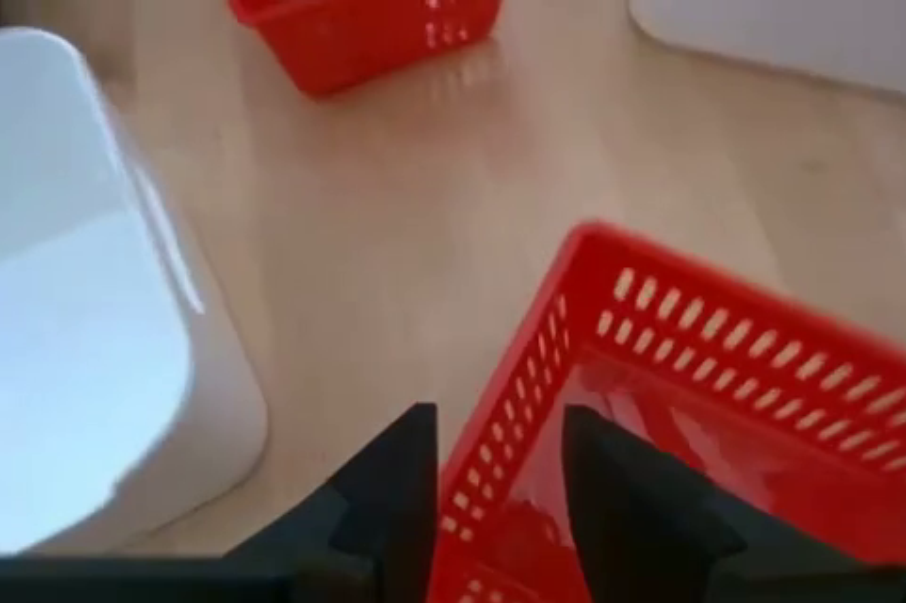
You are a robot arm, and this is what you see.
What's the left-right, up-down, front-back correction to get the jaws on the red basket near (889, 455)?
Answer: right by 12.8 cm, down by 4.4 cm and forward by 6.9 cm
